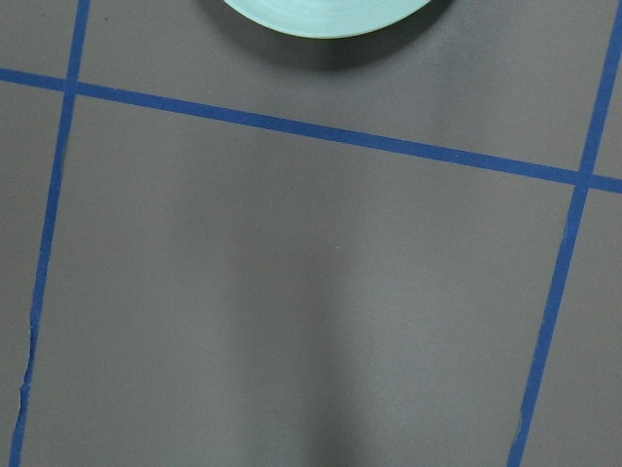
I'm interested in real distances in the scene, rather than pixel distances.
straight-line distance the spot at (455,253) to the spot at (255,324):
7 in
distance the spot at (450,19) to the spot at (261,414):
14 in
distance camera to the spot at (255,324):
14 in
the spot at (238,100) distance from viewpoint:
14 in
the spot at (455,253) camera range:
14 in
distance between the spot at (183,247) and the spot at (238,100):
5 in
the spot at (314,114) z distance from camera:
14 in
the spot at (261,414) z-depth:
15 in
